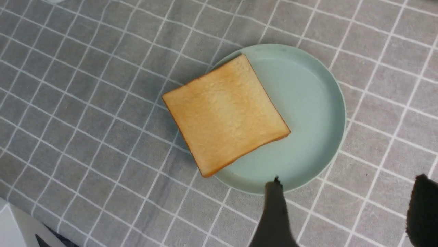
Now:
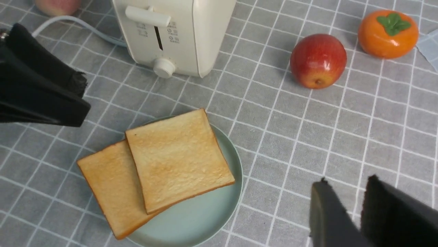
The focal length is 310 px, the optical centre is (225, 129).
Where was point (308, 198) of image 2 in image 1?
[427, 150]
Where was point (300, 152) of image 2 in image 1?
[424, 92]
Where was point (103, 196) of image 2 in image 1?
[189, 134]
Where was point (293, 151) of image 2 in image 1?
[414, 90]
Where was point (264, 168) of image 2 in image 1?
[372, 111]
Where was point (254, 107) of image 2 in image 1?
[365, 31]
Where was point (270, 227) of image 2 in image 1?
[374, 179]
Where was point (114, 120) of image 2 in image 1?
[197, 49]
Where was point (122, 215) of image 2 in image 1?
[209, 155]
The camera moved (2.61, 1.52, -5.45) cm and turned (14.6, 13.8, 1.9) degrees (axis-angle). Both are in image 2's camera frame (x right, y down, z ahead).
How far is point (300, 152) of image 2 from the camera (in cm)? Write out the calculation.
Same point in image 1: (424, 92)
Lens distortion: small
Without the rotation = (424, 92) rotated by (-14.6, -13.8, -1.9) degrees = (331, 167)
Disparity in x = 331 - 300 = 31 px
Pixels from centre = 331 - 225 = 106 px
Depth = (focal length * move right - pixels from centre * move ahead) / disparity = (310 * 2.61 - 106 * (-5.45)) / 31 = (809.1 - (-577.7)) / 31 = 1386.8 / 31 = 44.7 cm
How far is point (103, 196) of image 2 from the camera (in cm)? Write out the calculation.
Same point in image 1: (189, 134)
Lens distortion: small
Without the rotation = (189, 134) rotated by (-14.6, -13.8, -1.9) degrees = (108, 221)
Disparity in y = 221 - 196 = 25 px
Pixels from centre = 221 - 129 = 92 px
Depth = (focal length * move down - pixels from centre * move ahead) / disparity = (310 * 1.52 - 92 * (-5.45)) / 25 = (471.2 - (-501.4)) / 25 = 972.6 / 25 = 38.9 cm
